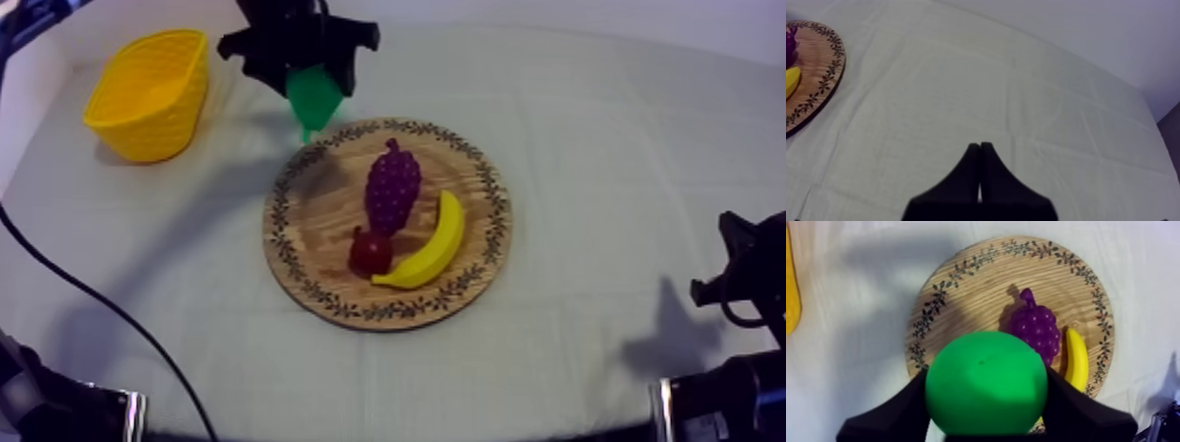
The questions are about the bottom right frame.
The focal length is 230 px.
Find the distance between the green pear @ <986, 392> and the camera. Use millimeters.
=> About 100 mm.
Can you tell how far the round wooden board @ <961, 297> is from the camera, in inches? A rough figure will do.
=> Approximately 12 in.
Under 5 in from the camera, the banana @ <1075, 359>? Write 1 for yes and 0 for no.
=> 0
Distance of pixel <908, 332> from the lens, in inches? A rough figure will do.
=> Maybe 12 in.
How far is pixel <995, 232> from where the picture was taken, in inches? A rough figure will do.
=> Looks like 12 in.
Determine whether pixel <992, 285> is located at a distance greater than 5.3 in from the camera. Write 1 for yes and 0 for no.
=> 1
